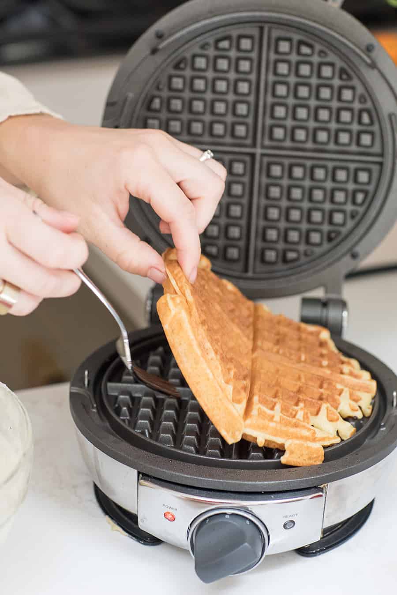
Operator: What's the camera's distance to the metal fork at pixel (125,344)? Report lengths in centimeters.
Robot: 73.3 cm
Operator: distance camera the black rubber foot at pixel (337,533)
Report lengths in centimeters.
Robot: 69.8 cm
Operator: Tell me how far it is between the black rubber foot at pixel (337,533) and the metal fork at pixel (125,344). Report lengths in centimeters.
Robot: 18.7 cm
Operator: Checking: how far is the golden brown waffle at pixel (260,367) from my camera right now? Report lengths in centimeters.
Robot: 73.1 cm
